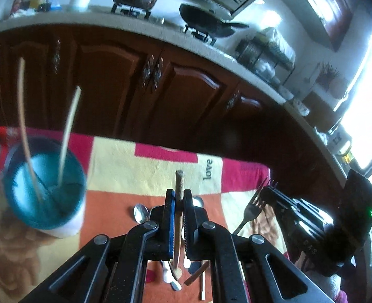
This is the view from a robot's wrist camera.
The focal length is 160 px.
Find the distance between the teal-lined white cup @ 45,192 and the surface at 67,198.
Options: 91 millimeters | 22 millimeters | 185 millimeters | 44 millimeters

44 millimeters

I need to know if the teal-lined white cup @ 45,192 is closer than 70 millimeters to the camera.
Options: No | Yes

No

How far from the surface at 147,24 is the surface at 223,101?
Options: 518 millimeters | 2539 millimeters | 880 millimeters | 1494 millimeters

518 millimeters

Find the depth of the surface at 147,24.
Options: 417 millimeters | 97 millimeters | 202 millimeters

417 millimeters

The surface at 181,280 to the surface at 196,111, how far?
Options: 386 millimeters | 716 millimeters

716 millimeters

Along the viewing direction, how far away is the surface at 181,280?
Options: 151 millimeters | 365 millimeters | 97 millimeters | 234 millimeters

234 millimeters

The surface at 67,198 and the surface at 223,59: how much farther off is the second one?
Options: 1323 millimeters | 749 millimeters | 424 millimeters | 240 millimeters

424 millimeters

